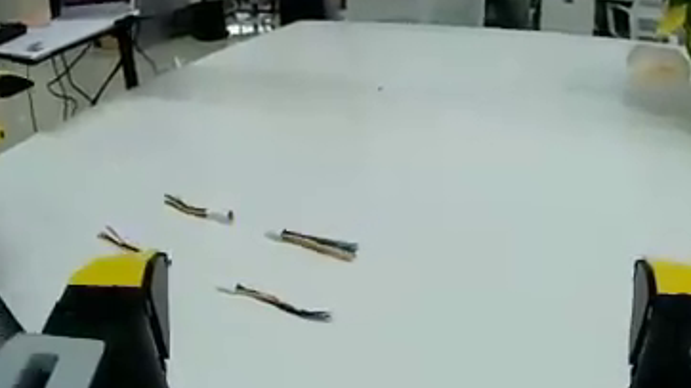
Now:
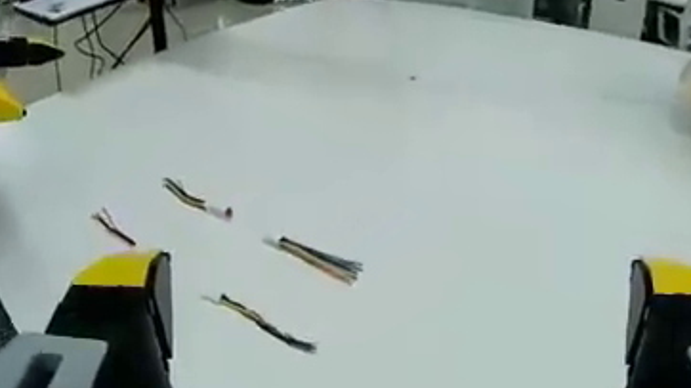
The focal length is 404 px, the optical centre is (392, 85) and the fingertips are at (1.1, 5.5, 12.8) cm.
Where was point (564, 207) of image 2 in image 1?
[532, 183]
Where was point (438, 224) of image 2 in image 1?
[420, 206]
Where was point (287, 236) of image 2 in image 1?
[288, 229]
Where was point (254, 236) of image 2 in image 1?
[257, 232]
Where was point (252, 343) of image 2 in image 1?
[270, 320]
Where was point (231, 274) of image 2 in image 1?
[239, 267]
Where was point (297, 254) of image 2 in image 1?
[299, 243]
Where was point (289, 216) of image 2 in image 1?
[285, 213]
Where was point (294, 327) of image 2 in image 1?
[309, 302]
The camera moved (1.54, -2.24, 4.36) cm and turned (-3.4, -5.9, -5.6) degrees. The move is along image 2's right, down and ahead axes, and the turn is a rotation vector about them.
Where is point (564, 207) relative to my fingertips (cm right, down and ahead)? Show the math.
Match in image 1: (532, 183)
Lens distortion: too large to triangulate
Depth by eye ≈ 34.0 cm
Right of the camera ≈ 15.9 cm
Down from the camera ≈ 11.3 cm
From the fingertips = (right, down, depth) − fingertips = (15.9, 11.3, 34.0) − (1.1, 5.5, 12.8) = (14.8, 5.8, 21.2) cm
Between the fingers? no
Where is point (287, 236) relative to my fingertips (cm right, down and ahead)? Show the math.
Match in image 1: (288, 229)
Lens distortion: large, but it mostly cancels out here
Corrected for the turn = (288, 229) rotated by (3.4, 5.9, 5.6) degrees = (321, 191)
Disparity in y = 191 − 236 = -45 px
Pixels from centre = 191 − 85 = 106 px
Depth = (focal length × move down − pixels from centre × move ahead) / disparity = (404 × (-2.24) − 106 × 4.36) / (-45) = (-904.96 − 462.16) / (-45) = -1367.12 / (-45) = 30.4 cm
Right of the camera ≈ -8.5 cm
Down from the camera ≈ 12.2 cm
From the fingertips = (right, down, depth) − fingertips = (-8.5, 12.2, 30.4) − (1.1, 5.5, 12.8) = (-9.6, 6.7, 17.6) cm
Between the fingers? no
